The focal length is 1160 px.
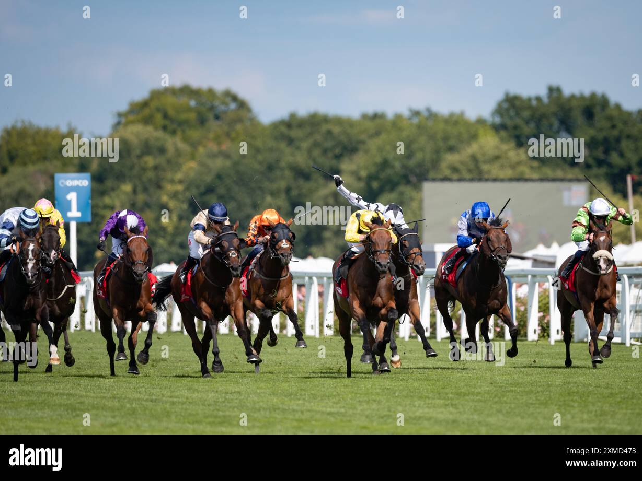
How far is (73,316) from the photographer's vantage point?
84.6 feet

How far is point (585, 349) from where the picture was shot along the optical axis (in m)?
17.0

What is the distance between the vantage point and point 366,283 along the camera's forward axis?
12359mm

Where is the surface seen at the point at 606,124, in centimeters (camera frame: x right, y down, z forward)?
(1879, -765, 7610)

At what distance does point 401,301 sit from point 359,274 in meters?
1.06

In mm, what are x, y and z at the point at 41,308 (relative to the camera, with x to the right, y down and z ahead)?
(-3118, 764, 12895)

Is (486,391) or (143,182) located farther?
(143,182)

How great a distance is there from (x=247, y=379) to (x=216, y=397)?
6.25 ft

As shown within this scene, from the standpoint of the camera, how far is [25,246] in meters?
12.4

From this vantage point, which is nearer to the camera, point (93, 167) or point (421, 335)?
point (421, 335)

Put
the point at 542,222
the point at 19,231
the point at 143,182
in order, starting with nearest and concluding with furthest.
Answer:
the point at 19,231 < the point at 542,222 < the point at 143,182

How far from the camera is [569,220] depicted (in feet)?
180

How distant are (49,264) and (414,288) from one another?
4304 mm

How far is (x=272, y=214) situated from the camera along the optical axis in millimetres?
14735

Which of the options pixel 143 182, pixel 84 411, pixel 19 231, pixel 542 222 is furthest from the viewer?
pixel 143 182

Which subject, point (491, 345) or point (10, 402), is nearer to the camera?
point (10, 402)

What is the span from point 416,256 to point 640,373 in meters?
2.69

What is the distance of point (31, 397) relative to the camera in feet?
34.6

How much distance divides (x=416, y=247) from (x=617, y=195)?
62.3 m

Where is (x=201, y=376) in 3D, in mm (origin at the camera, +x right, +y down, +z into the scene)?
(-1315, 1496, 12666)

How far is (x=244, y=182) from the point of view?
7351 centimetres

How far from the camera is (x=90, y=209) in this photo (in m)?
23.5

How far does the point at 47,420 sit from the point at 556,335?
12.3m
